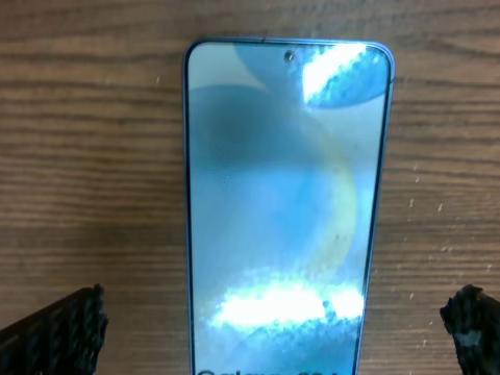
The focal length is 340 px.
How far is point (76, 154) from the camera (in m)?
0.14
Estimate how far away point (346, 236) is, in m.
0.14
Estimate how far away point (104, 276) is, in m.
0.15
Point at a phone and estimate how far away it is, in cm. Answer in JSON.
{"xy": [288, 97], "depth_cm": 12.6}
